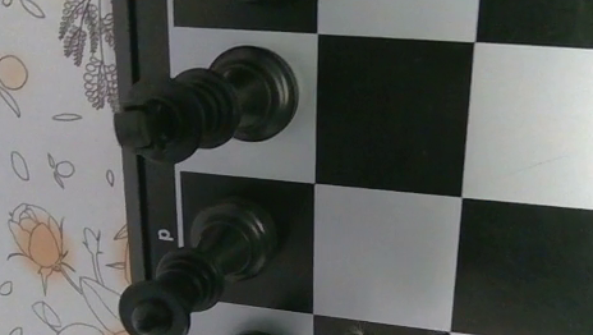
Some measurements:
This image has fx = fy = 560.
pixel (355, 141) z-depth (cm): 11.6
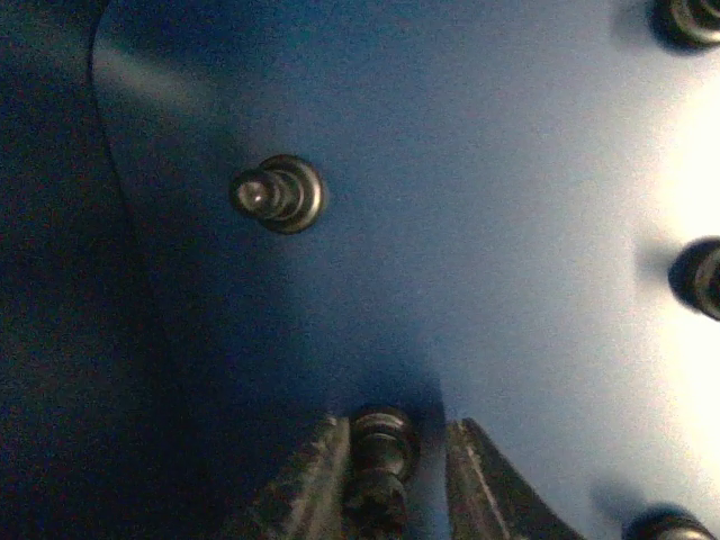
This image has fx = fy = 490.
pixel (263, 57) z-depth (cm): 9.9
